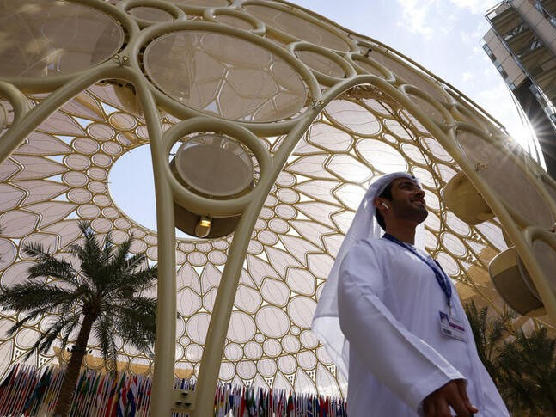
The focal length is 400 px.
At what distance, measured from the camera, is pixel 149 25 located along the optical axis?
8066 mm

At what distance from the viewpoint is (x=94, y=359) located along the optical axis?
118 feet

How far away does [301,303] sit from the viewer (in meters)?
34.8

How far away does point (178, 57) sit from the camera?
7.65 metres

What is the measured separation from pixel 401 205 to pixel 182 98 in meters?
5.10

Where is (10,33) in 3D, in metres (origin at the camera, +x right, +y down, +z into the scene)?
(-4.57, -2.98, 6.82)

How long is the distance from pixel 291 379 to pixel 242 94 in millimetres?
33690

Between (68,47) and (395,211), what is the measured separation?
6.77 meters

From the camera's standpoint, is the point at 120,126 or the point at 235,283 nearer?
the point at 235,283

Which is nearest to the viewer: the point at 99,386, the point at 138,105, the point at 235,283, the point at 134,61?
the point at 235,283

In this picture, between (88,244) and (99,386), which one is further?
(99,386)

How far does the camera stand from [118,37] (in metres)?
7.41

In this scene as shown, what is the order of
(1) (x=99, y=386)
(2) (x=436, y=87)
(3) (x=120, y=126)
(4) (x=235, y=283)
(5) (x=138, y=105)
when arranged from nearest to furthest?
(4) (x=235, y=283), (5) (x=138, y=105), (2) (x=436, y=87), (3) (x=120, y=126), (1) (x=99, y=386)

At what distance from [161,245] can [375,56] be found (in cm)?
1106

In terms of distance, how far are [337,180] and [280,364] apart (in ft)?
66.6

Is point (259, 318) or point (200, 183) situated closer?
point (200, 183)

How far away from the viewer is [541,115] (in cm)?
3379

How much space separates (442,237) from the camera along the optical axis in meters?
25.4

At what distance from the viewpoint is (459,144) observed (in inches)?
388

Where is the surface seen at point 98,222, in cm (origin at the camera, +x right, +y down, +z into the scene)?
(-1367, 105, 3034)

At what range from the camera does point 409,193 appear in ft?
10.3

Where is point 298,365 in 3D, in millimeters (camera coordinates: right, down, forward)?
(1896, 14428, 36528)

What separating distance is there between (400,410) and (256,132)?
5.48 m
